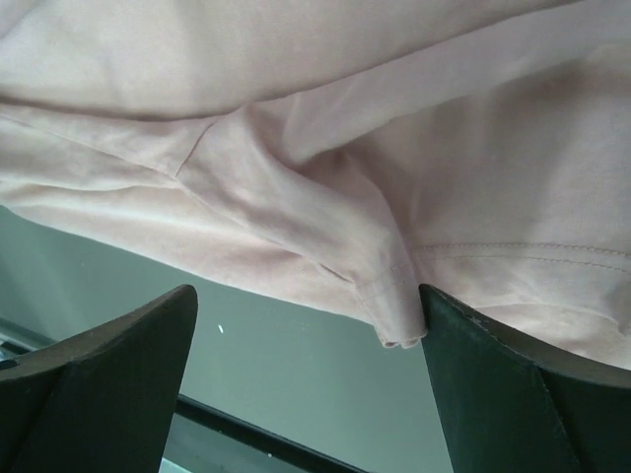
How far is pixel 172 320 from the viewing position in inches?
4.79

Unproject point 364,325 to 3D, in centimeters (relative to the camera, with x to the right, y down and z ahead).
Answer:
(2.9, 5.1, 22.8)

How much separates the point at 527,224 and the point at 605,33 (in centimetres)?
6.5

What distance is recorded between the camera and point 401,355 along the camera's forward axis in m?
0.229

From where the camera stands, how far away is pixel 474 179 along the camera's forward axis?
0.151 metres

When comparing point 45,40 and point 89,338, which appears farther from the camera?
point 45,40

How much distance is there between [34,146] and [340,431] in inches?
11.38

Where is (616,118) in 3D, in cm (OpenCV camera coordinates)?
(9.7, -3.9, 12.3)

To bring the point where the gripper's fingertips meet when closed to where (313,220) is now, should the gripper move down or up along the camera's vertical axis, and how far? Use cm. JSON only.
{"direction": "up", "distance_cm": 2.8}

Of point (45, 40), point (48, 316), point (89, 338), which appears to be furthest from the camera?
point (48, 316)

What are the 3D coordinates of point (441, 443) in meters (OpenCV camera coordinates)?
(0.084, 0.137, 0.257)

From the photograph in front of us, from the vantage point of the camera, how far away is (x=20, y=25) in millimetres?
198

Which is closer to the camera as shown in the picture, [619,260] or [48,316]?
[619,260]

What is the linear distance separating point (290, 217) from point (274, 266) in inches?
1.84

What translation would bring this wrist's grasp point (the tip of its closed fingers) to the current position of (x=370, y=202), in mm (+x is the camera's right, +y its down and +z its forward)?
(25, -35, 1)

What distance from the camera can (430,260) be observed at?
0.546 feet

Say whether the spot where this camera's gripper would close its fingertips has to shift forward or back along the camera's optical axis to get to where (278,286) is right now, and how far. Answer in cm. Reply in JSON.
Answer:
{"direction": "forward", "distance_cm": 5.2}

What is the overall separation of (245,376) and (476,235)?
23.1cm

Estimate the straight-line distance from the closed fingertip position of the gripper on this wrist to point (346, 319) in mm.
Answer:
91

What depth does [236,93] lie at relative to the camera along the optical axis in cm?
17.5

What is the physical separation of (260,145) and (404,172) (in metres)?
0.060

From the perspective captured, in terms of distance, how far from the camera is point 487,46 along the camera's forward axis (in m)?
0.122

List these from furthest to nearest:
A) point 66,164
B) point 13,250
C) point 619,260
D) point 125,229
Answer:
point 13,250 > point 125,229 > point 66,164 > point 619,260

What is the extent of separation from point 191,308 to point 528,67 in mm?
141

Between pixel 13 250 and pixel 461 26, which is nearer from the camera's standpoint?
pixel 461 26

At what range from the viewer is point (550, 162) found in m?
0.137

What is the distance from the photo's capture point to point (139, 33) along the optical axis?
0.586ft
